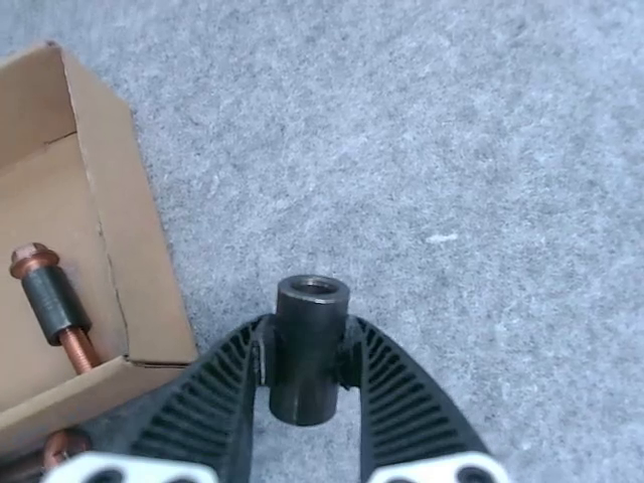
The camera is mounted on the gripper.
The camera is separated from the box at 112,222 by 6.9 in.
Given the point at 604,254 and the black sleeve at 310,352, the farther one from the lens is the point at 604,254.
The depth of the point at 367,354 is 4.4 in.
